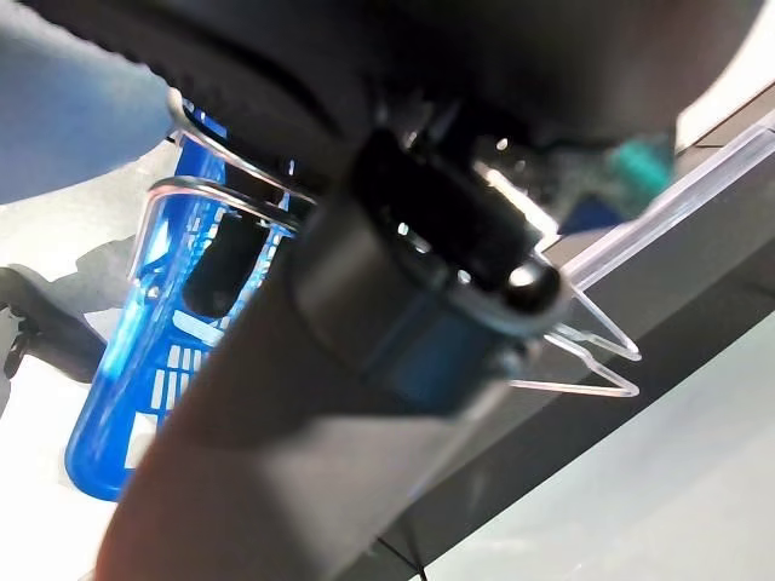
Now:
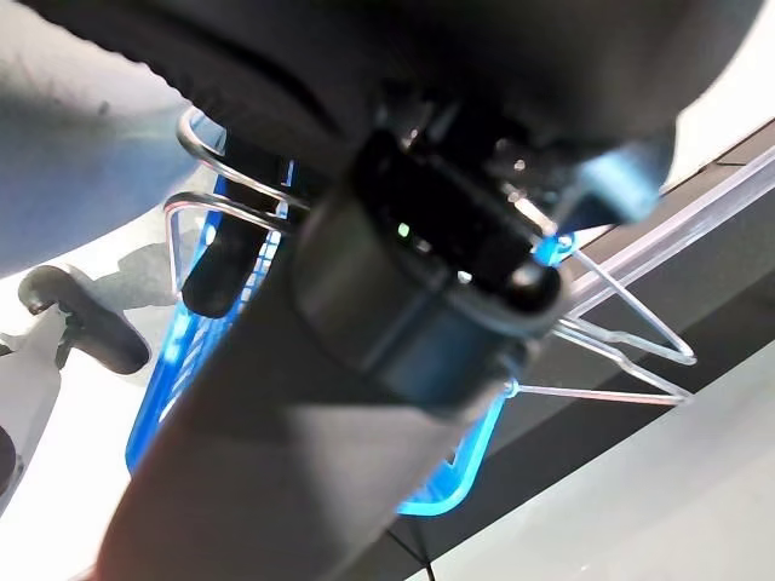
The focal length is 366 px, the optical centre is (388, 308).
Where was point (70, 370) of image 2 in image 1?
[23, 379]
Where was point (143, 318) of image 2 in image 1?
[105, 322]
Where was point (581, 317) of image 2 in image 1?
hidden
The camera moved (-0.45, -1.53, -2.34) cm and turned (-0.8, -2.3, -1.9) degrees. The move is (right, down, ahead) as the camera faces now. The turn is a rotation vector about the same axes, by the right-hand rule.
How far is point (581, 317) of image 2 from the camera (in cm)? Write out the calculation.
In image 1: hidden, so can't triangulate
Estimated depth ≈ 46.9 cm
